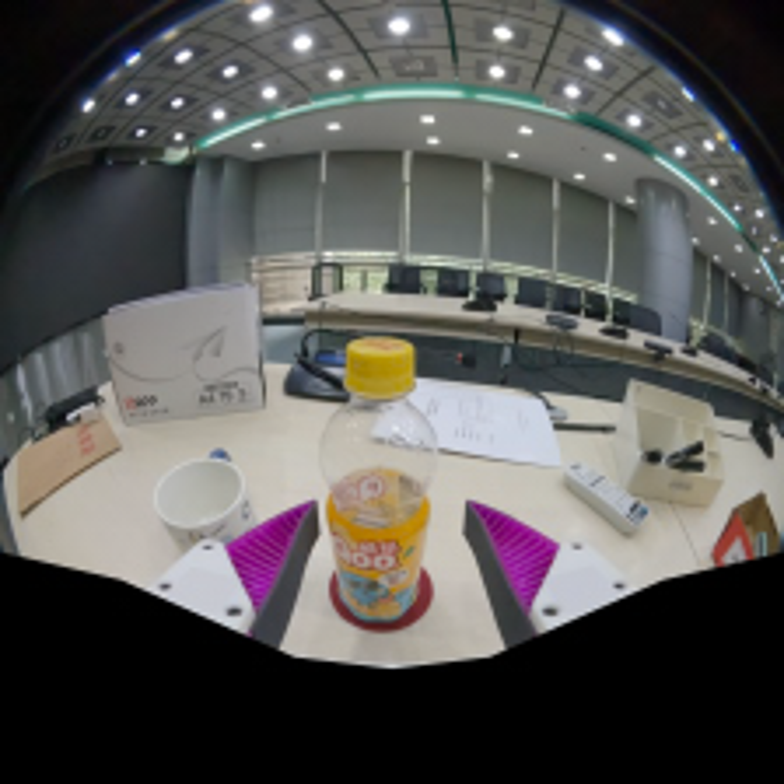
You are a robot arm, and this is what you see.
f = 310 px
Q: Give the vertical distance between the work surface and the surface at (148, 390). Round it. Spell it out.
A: Three inches.
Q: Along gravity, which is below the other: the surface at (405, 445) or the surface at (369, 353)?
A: The surface at (405, 445).
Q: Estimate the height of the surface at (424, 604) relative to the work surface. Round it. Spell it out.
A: Zero inches.
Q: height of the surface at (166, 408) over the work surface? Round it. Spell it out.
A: One inch.
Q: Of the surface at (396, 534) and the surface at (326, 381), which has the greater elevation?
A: The surface at (396, 534).
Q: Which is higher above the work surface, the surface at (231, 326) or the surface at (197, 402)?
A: The surface at (231, 326).
